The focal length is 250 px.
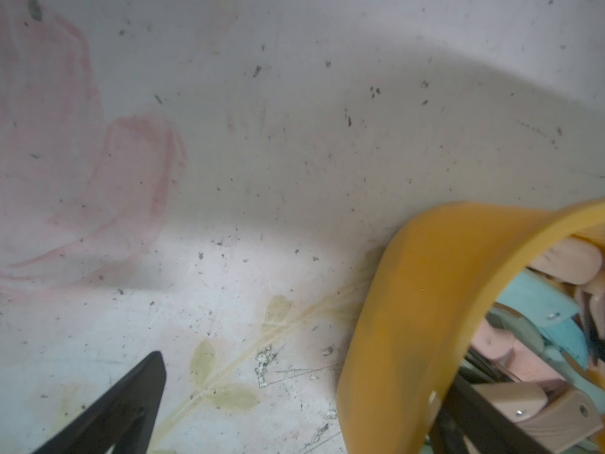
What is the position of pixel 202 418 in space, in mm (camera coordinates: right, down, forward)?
(-55, 98, 139)

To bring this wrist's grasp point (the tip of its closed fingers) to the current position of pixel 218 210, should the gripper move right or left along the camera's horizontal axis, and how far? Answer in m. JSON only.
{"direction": "left", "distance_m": 0.034}

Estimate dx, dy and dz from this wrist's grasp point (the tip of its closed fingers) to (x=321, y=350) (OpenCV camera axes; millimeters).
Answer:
(15, 16, 49)

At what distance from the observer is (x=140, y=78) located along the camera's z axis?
0.095 m

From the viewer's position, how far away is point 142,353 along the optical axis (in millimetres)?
122

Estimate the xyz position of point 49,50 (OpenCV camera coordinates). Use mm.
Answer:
(-92, -60, 87)

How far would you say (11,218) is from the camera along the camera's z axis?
3.79 inches

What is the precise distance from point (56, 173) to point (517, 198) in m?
0.227

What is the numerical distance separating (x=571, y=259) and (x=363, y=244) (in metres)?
0.108

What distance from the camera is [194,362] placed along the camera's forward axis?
0.424 feet

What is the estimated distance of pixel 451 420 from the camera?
0.083 m

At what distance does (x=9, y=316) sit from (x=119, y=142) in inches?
3.40

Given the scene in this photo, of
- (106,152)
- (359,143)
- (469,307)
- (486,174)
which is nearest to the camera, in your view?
(469,307)

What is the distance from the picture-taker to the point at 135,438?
7.9 cm

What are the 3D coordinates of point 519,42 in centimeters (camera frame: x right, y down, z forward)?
(10.6, -8.4, 12.8)

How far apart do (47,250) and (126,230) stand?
0.105ft

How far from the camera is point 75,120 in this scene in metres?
0.093

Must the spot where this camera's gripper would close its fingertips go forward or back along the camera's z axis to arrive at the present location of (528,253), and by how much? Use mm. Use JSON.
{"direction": "back", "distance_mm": 24}

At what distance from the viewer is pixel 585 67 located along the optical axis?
0.139 metres

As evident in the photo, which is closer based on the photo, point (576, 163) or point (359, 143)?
point (359, 143)

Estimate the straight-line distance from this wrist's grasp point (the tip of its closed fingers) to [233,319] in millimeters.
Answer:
45

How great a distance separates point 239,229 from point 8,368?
0.119 meters

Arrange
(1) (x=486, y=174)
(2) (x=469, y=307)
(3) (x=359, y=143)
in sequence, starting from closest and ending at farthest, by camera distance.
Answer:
1. (2) (x=469, y=307)
2. (3) (x=359, y=143)
3. (1) (x=486, y=174)

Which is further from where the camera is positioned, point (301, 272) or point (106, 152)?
point (301, 272)

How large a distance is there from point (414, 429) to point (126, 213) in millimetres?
127

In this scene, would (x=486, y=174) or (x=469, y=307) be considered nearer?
(x=469, y=307)

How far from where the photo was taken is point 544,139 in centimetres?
14.5
